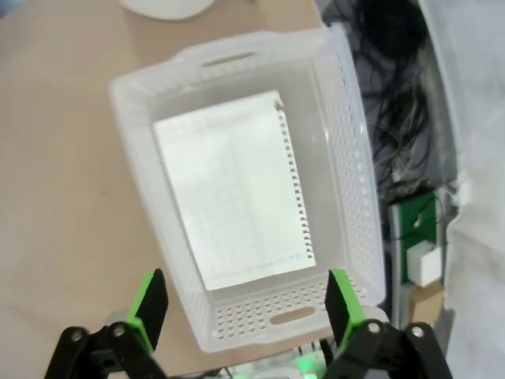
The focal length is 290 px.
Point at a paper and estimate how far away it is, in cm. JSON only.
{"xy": [226, 151], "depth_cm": 30.6}
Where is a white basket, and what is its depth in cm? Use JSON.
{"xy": [305, 65], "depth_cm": 29.3}
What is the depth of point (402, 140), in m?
1.203
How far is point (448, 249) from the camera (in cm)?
129.1
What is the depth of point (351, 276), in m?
0.343
